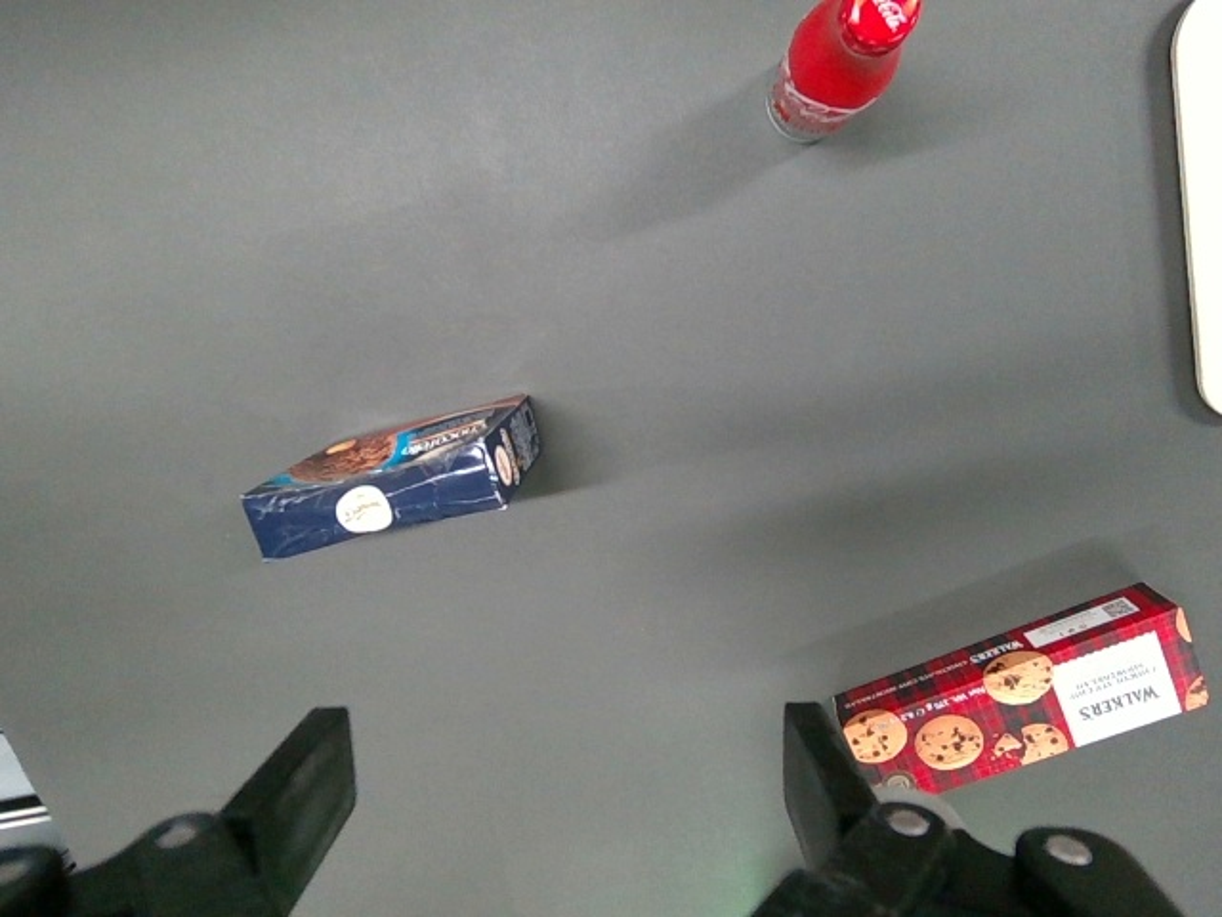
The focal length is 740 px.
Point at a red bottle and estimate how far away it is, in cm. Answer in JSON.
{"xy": [837, 67], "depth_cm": 31.9}
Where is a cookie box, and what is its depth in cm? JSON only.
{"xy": [1100, 669], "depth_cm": 47.6}
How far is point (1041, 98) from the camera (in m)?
0.436
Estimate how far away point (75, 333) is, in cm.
50.5
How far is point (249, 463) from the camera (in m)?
0.524
